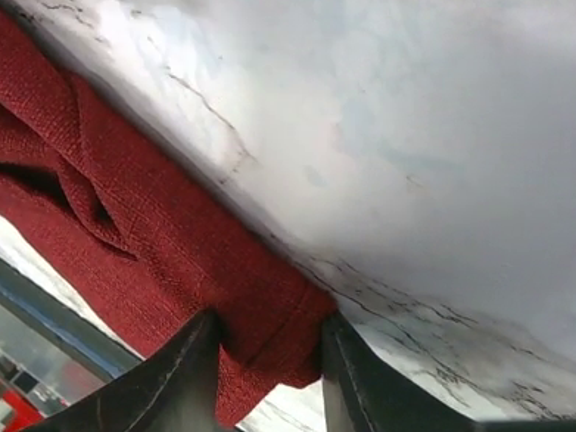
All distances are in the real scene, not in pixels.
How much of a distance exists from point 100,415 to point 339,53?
6.3 centimetres

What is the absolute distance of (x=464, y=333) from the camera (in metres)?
0.12

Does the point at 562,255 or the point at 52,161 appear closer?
the point at 562,255

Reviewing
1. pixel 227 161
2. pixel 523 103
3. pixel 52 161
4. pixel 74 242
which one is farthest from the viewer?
pixel 74 242

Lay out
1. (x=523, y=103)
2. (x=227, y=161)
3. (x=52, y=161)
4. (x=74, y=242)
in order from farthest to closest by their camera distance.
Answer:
(x=74, y=242) > (x=52, y=161) > (x=227, y=161) > (x=523, y=103)

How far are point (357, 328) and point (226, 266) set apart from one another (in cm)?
3.7

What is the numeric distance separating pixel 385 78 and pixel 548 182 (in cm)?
2.7

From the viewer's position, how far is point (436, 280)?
112 millimetres

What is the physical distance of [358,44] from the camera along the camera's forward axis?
0.08 m

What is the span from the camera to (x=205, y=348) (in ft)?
0.42

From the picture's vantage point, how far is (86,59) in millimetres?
129

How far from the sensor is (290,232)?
131mm

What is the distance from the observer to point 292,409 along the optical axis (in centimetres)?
22.7

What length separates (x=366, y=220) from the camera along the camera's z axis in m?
0.11

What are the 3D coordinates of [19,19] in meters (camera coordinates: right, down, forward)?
(-0.062, -0.045, 0.135)

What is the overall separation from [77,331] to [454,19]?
36.0cm

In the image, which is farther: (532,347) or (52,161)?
(52,161)

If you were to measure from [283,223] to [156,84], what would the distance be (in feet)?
0.13

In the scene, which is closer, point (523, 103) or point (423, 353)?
point (523, 103)

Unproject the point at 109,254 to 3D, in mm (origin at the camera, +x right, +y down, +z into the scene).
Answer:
(-52, 11, 168)

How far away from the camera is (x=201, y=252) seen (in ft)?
0.45

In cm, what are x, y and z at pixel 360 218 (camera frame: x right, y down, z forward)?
(1.4, 0.1, 11.2)
